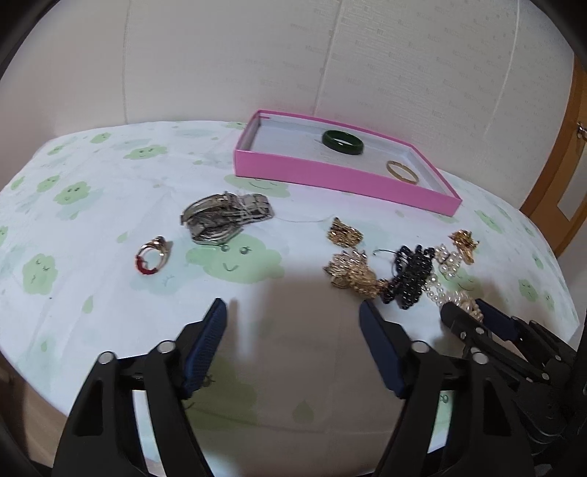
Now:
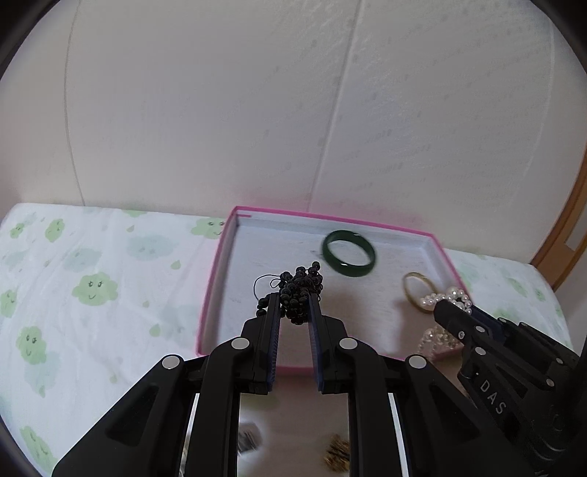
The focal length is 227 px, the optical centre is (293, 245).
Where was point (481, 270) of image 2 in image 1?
[463, 186]
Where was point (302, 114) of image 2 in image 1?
[308, 52]
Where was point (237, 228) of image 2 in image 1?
[258, 127]
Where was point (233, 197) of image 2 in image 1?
[258, 107]
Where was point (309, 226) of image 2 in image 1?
[314, 127]
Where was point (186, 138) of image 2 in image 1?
[227, 66]
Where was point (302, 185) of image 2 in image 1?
[308, 99]
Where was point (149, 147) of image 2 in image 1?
[197, 72]
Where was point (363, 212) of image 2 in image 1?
[354, 123]
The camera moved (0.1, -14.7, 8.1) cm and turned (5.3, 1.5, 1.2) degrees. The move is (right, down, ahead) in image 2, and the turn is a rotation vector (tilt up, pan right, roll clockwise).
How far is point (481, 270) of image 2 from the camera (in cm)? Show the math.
In image 1: (463, 186)
Lens distortion: too large to triangulate
Depth ~ 31.2 cm
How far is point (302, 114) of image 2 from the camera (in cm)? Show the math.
In image 1: (308, 52)
Lens distortion: too large to triangulate
Depth ~ 21.7 cm
